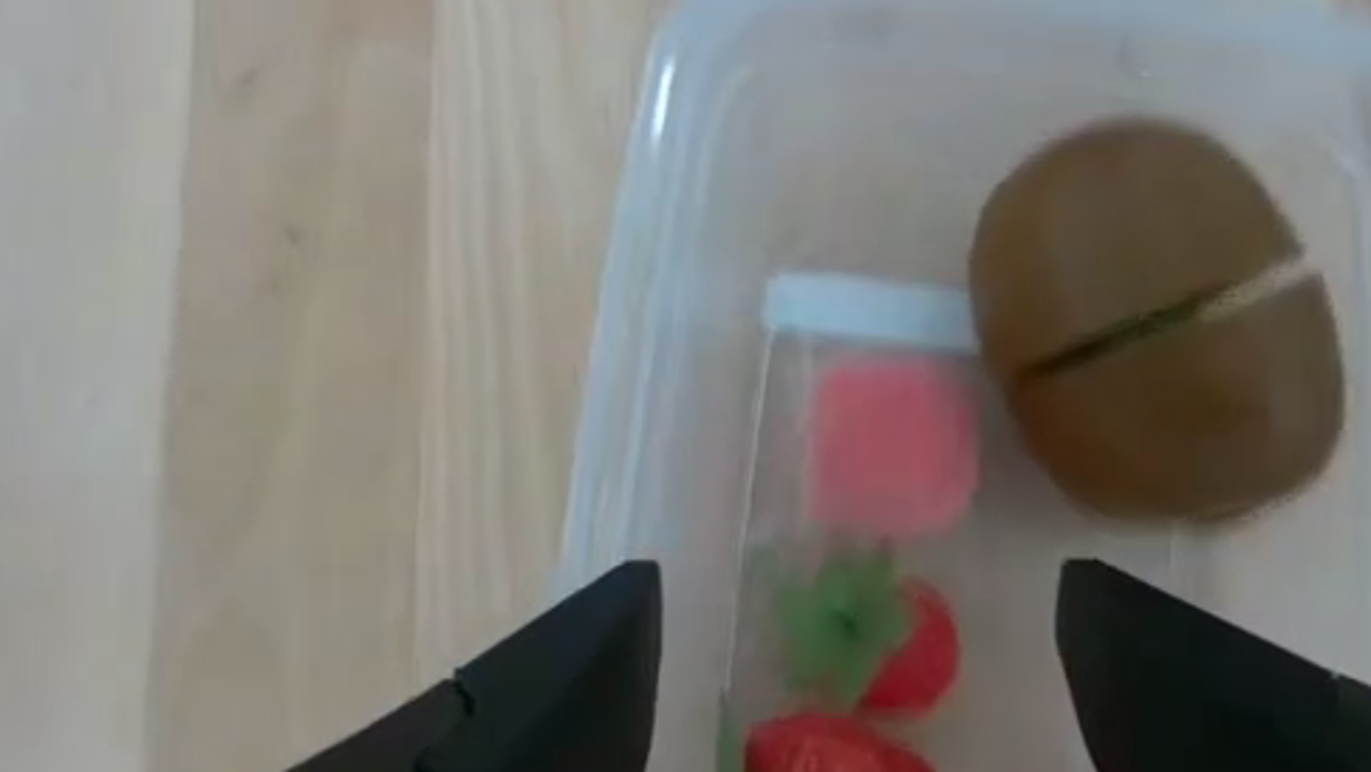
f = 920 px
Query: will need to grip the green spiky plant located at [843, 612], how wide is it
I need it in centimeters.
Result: About 2.3 cm.
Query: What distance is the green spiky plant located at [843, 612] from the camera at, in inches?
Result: Roughly 6.2 in.
